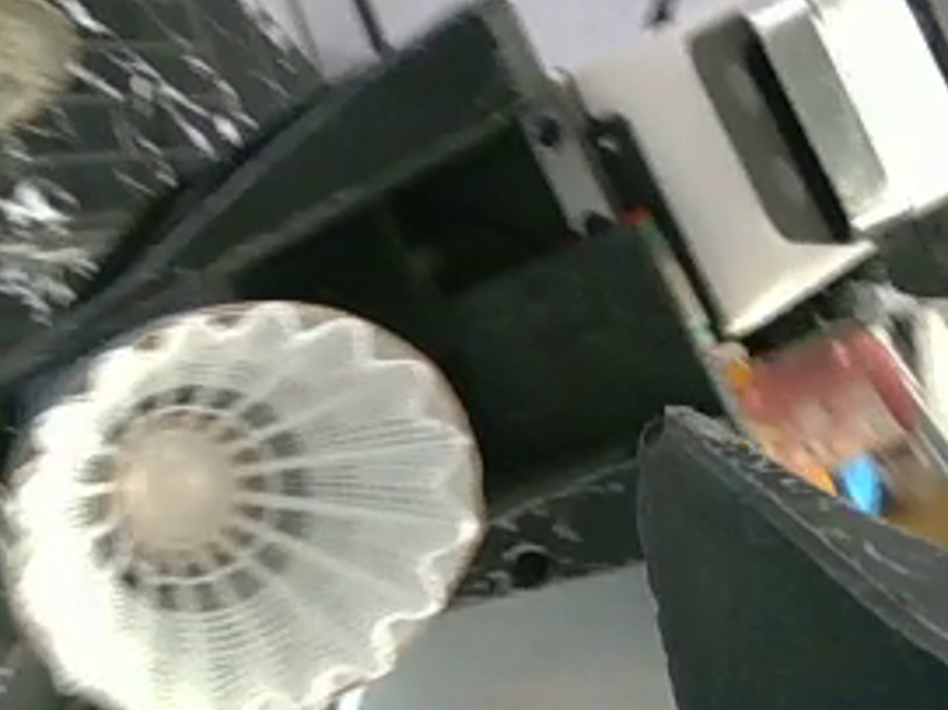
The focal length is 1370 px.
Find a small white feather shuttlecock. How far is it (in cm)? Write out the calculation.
Pixel: (243, 498)
Opposite edges: (134, 341), (346, 688)
Size in pixels = √((346 − 134)² + (688 − 341)²) = 407 px
True size ≈ 5.9 cm
Distance = focal length × true size ÷ size in pixels = 1370 × 5.9 ÷ 407 = 19.9 cm
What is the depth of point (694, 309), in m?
0.257
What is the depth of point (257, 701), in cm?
19.6
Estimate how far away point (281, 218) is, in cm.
25.6
